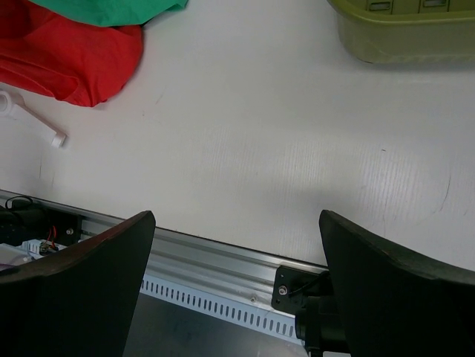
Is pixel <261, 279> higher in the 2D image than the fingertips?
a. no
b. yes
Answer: a. no
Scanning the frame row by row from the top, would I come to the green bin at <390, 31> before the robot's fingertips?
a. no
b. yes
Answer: b. yes
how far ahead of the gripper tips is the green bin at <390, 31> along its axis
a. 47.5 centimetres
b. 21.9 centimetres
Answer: b. 21.9 centimetres
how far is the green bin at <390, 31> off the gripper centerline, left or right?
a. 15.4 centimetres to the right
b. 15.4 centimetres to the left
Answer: a. 15.4 centimetres to the right
